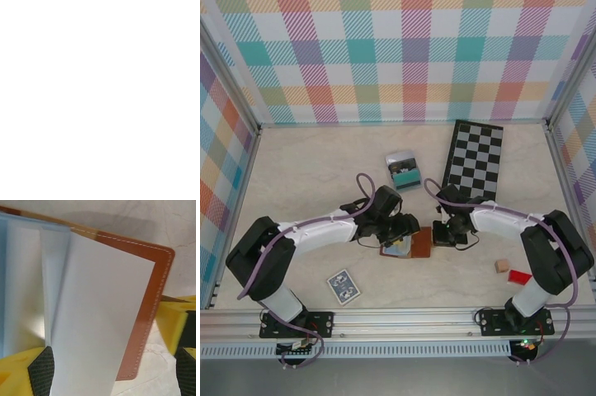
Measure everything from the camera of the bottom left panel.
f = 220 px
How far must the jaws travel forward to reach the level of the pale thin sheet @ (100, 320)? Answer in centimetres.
2.2

